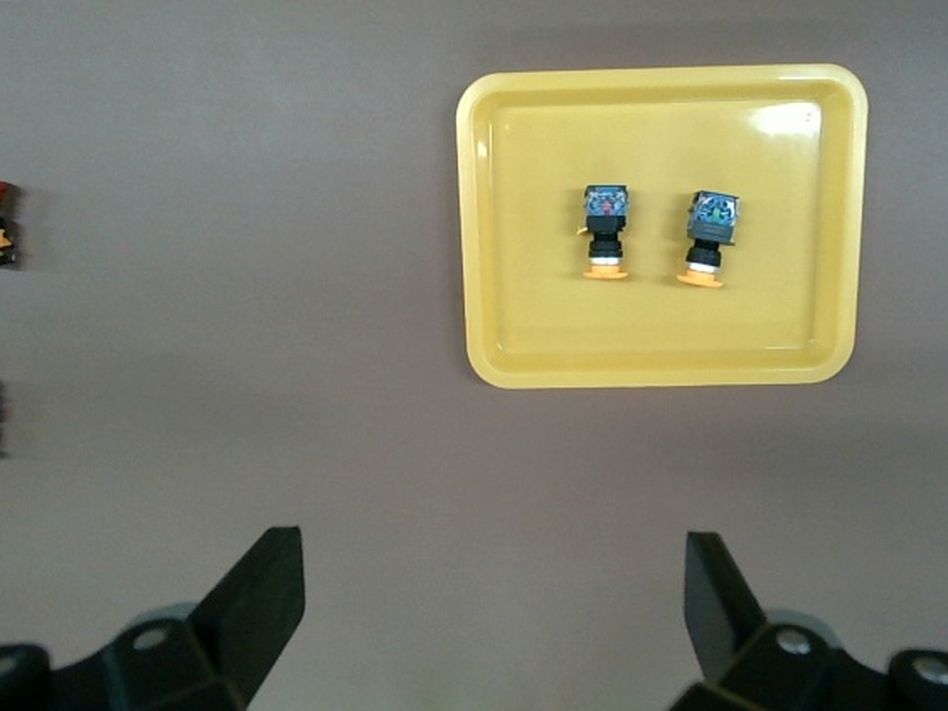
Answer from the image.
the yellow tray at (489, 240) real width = 33.1 centimeters.
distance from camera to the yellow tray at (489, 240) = 56.7 centimeters.
